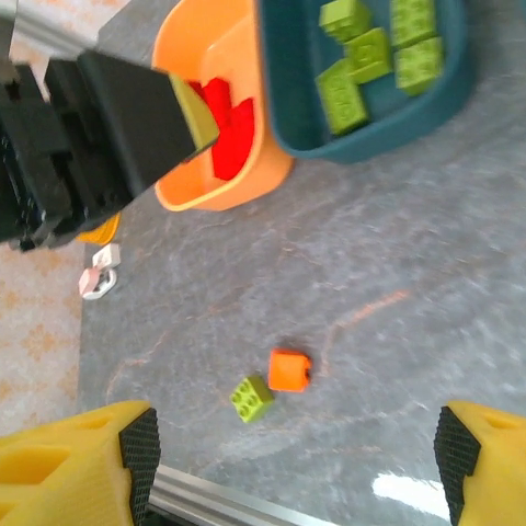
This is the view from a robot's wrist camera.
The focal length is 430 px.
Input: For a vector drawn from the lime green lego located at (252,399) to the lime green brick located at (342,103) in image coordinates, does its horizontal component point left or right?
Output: right
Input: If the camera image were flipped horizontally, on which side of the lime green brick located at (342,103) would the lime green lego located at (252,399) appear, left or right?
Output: right
